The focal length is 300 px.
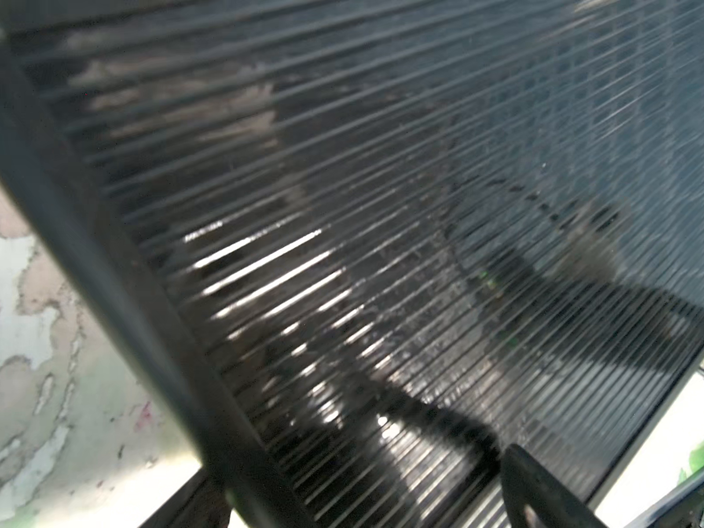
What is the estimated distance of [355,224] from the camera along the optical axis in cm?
8.9

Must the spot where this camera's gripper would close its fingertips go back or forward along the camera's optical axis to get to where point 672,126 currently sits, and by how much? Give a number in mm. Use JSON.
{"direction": "forward", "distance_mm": 44}

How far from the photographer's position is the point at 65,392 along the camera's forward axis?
102 millimetres

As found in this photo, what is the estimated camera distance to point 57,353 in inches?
3.99

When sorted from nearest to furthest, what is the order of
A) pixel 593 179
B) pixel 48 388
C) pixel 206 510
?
1. pixel 206 510
2. pixel 48 388
3. pixel 593 179

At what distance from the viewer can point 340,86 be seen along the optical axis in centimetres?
8.1

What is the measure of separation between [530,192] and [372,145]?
0.224 feet

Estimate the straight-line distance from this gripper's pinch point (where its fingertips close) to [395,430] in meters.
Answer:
0.019

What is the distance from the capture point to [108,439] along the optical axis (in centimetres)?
10.6

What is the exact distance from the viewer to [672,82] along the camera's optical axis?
0.134 metres

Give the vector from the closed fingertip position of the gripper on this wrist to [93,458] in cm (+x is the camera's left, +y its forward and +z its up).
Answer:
(9.4, 1.1, -0.9)

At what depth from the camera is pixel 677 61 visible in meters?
0.134

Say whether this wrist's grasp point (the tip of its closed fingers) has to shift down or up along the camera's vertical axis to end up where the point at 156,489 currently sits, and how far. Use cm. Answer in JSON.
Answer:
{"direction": "down", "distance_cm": 2.4}

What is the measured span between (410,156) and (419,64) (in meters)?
0.025

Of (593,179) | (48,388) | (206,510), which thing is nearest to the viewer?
(206,510)

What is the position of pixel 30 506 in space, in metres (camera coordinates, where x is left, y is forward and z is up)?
(0.103, 0.099, -0.073)

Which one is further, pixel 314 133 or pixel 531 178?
pixel 531 178

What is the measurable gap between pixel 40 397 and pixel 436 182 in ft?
0.468

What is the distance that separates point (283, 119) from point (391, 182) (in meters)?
0.034

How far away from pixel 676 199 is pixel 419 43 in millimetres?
168

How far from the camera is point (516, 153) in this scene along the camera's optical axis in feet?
0.347

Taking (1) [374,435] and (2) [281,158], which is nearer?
(2) [281,158]

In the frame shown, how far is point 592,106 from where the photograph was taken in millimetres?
117

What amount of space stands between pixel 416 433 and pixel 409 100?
0.363 ft

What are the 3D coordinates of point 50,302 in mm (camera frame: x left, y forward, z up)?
(96, 101, -12)

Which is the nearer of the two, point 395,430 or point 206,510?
point 206,510

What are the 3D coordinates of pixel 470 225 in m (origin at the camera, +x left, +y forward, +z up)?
(-0.042, 0.102, 0.013)
